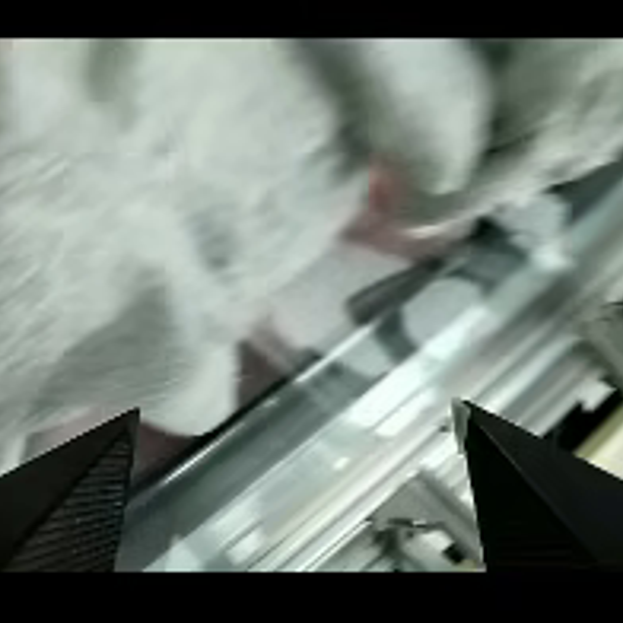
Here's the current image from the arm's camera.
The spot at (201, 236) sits 24.0 centimeters from the camera.
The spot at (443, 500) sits 46.8 centimeters from the camera.
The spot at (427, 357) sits 42.8 centimeters from the camera.
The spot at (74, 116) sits 18.5 centimeters from the camera.
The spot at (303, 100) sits 23.5 centimeters from the camera.
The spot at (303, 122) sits 23.9 centimeters from the camera.
